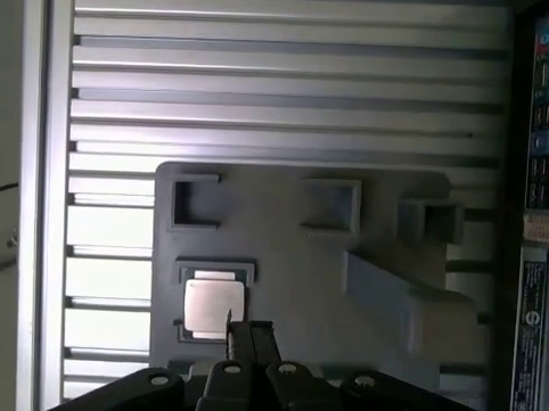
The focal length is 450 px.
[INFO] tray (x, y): <305, 277>
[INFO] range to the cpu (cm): 32.0
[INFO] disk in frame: No
